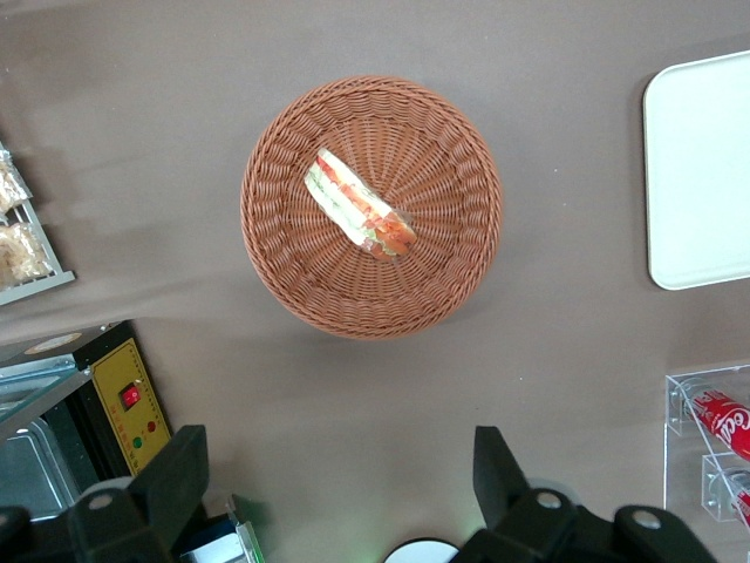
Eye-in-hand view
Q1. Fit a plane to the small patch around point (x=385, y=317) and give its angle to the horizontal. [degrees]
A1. 57

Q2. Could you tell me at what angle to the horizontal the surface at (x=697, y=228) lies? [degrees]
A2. 1

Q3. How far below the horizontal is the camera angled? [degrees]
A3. 76

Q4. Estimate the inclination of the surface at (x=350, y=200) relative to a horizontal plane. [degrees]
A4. 47

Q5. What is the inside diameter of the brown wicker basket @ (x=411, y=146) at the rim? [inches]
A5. 10.8

